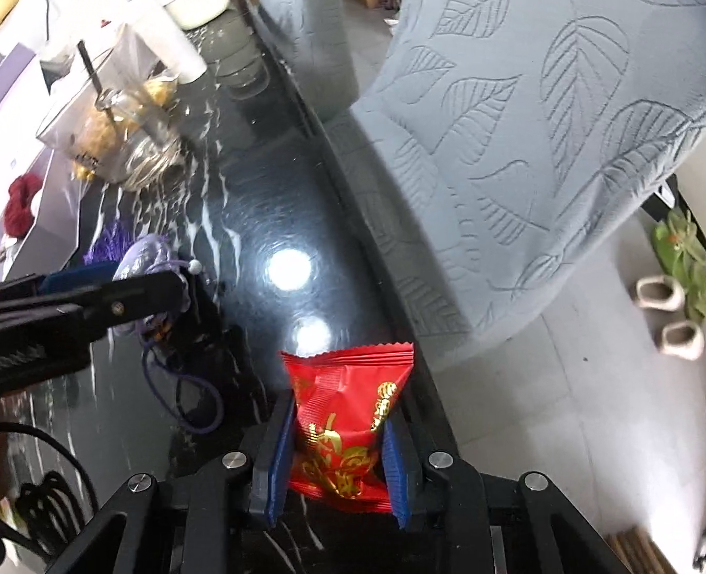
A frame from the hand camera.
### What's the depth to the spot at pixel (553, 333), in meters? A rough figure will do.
0.76 m

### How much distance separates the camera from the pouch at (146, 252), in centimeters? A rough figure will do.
15 cm

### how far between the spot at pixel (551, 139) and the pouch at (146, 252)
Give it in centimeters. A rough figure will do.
31 cm

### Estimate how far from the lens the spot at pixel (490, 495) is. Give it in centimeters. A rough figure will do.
6 cm

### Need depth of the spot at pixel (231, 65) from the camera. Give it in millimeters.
258 mm

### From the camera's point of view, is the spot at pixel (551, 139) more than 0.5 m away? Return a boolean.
False

